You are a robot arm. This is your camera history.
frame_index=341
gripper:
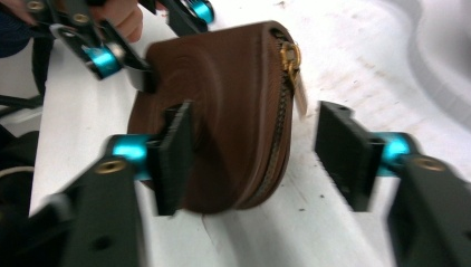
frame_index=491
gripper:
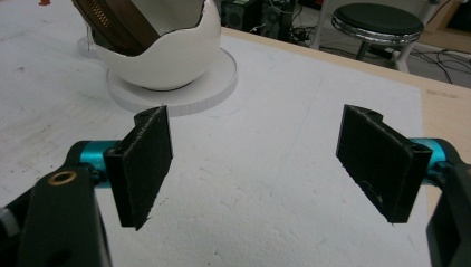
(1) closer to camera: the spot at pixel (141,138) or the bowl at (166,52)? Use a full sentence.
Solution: In the comparison between the spot at pixel (141,138) and the bowl at (166,52), the closer to the camera is the spot at pixel (141,138).
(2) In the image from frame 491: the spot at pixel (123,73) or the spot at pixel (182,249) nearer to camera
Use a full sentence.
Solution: Out of the spot at pixel (123,73) and the spot at pixel (182,249), closest to the camera is the spot at pixel (182,249).
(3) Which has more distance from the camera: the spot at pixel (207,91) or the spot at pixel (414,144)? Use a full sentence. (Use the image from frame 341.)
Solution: Of the spot at pixel (414,144) and the spot at pixel (207,91), the one farther from the camera is the spot at pixel (207,91).
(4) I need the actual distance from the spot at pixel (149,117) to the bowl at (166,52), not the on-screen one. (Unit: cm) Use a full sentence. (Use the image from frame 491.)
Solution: The direct distance between the spot at pixel (149,117) and the bowl at (166,52) works out to 14.3 centimetres.
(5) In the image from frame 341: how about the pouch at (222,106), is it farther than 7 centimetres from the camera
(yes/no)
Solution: Yes.
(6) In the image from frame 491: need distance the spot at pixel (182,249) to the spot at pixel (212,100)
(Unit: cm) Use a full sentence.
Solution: The 3D distance between the spot at pixel (182,249) and the spot at pixel (212,100) comes to 16.4 centimetres.
